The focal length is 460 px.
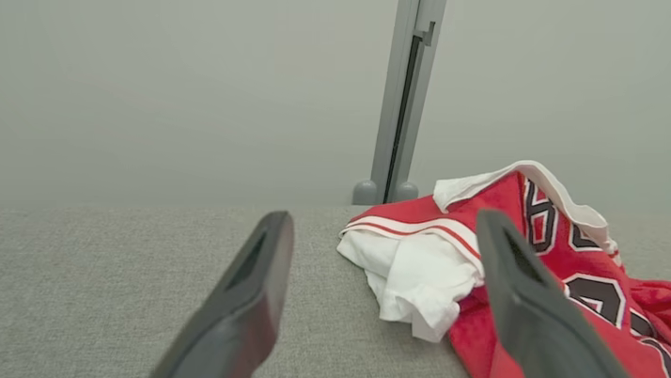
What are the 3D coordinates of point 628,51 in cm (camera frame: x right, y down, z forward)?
(48.6, -23.0, 71.1)

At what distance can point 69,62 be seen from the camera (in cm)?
64.3

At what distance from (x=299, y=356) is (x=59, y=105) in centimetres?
58.0

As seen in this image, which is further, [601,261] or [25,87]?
[25,87]

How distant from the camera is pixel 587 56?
710 millimetres

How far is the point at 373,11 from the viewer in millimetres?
650

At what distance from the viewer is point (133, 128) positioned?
0.695 meters

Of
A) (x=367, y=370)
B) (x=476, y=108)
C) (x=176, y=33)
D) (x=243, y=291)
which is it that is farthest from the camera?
(x=476, y=108)

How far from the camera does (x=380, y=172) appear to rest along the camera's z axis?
776 millimetres

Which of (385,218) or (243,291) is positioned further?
(385,218)

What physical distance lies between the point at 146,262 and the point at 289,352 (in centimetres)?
12.9

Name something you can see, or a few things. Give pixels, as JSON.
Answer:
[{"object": "jersey", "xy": [592, 302]}]

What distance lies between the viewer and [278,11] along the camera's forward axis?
0.639 m

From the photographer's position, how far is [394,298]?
256 mm

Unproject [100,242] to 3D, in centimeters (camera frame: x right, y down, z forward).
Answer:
(-16.6, 3.8, 35.1)

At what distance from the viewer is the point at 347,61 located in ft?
2.227

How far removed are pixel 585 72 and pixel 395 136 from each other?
33.4 centimetres

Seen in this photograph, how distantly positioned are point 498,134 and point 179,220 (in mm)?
560
